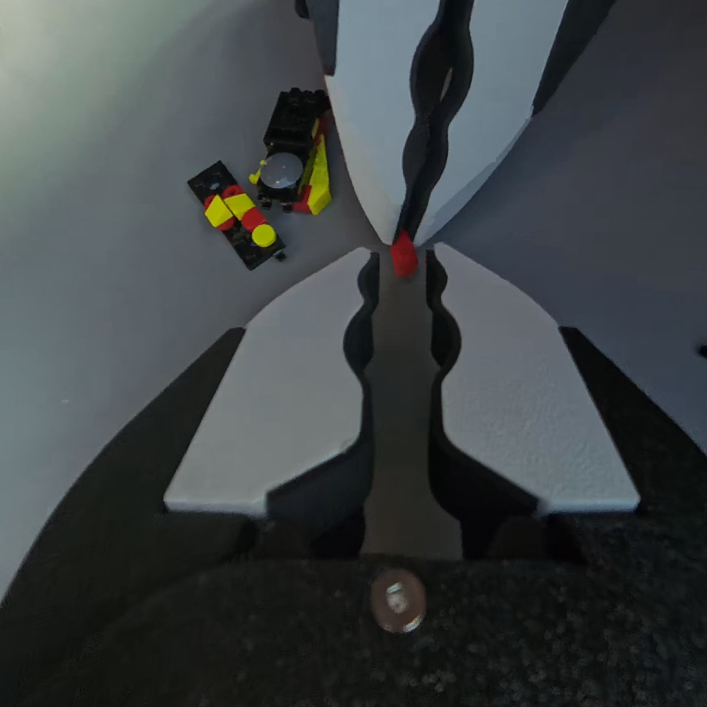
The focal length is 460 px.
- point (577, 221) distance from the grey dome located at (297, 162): 10 centimeters
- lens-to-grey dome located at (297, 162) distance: 16 centimeters
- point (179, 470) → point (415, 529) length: 9 centimeters
